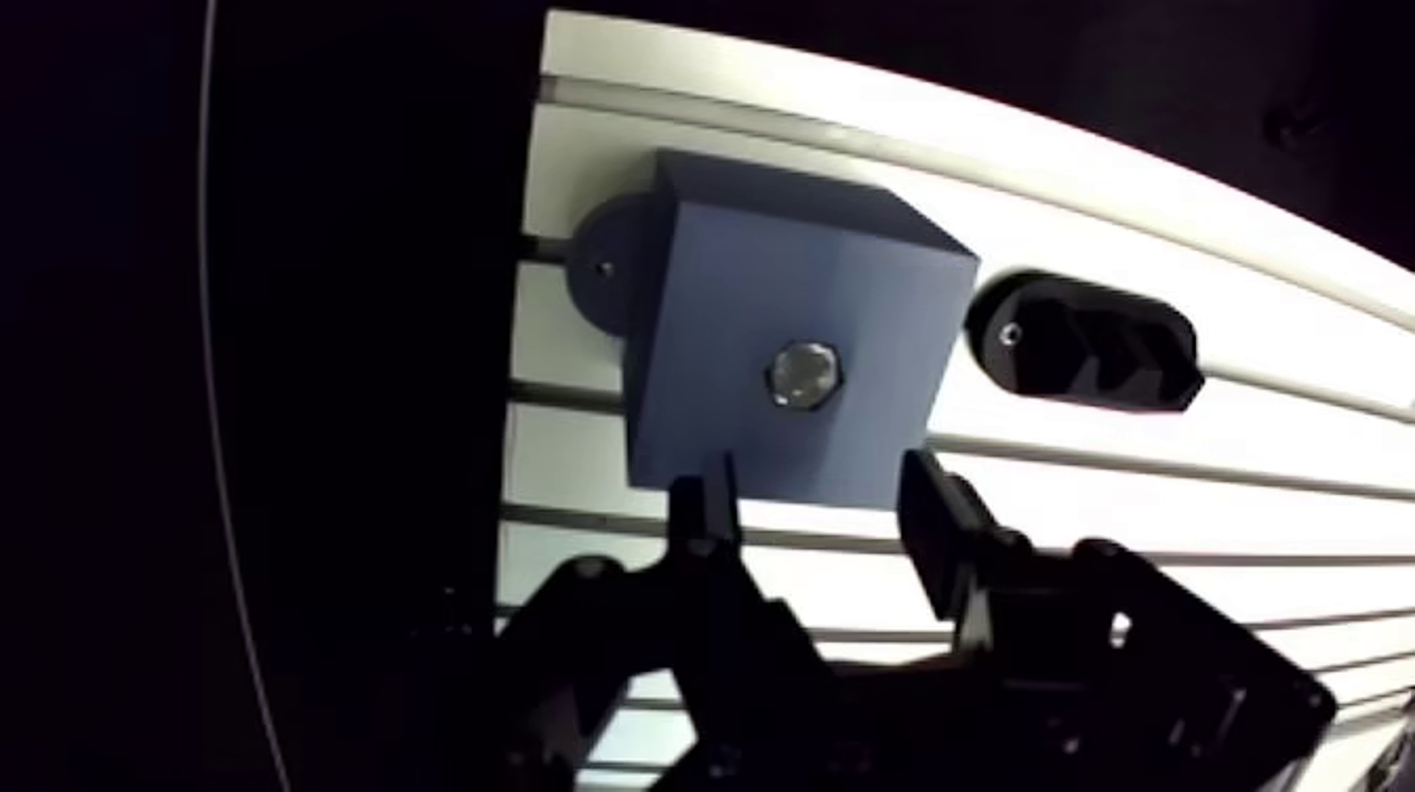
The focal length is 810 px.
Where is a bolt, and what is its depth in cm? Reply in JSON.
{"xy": [803, 371], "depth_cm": 19.3}
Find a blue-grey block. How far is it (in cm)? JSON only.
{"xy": [792, 258], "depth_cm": 17.9}
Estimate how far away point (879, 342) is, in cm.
19.2
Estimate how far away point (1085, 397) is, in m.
0.24
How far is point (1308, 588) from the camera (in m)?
0.37
